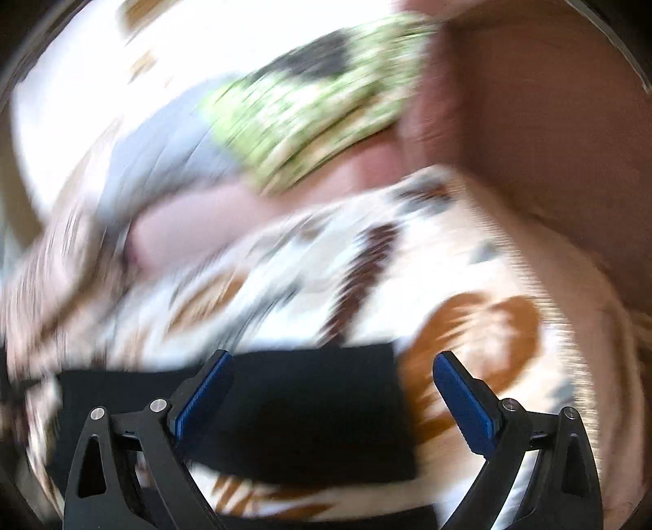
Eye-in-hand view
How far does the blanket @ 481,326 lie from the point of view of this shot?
7.3 in.

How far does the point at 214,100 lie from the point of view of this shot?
16.8 in.

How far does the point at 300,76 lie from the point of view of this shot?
13.2 in.

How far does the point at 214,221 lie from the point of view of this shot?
20.8 in.

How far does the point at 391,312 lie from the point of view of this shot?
9.2 in.

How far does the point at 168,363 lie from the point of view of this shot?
11.0 in.

